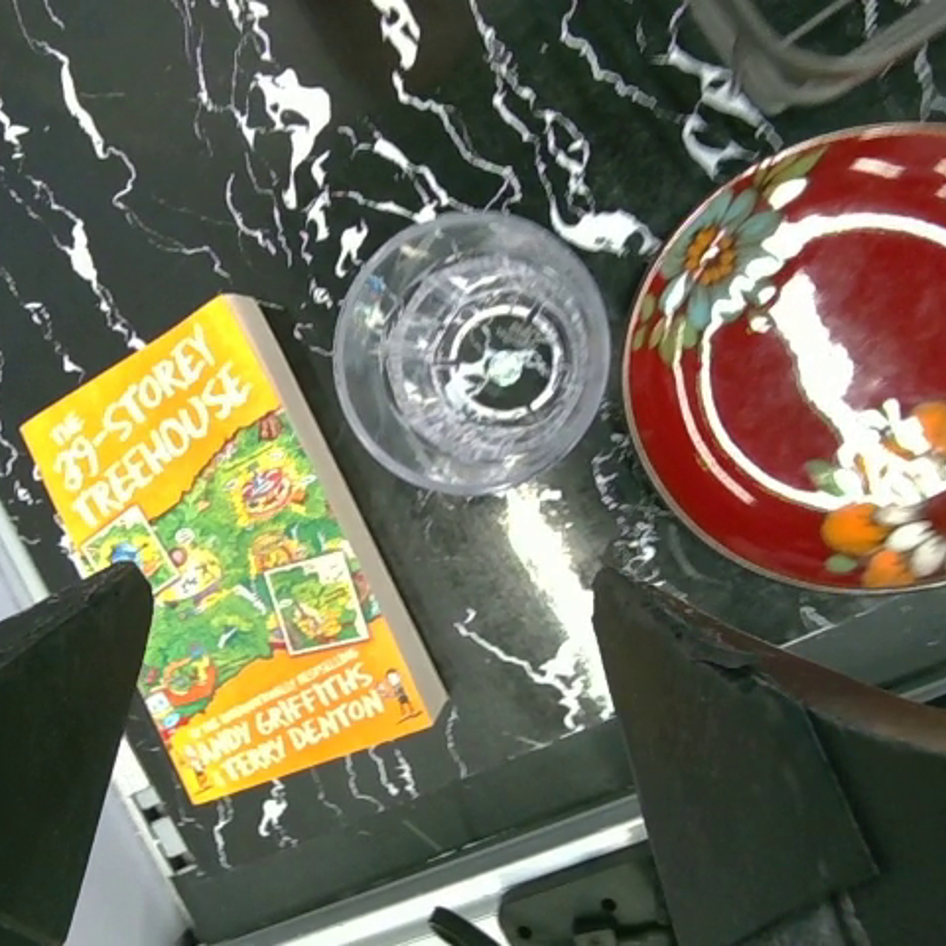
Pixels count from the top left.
<question>Counting pixel columns from the left edge, does the red floral bowl @ (820, 343) come before the middle column?</question>
<answer>no</answer>
<question>Say the colourful book is blown rightward. Does it drift toward the edge or the middle of the image?</question>
<answer>the middle</answer>
<question>Which half of the picture (right or left) would you mask so that the colourful book stays visible?</question>
<answer>right</answer>
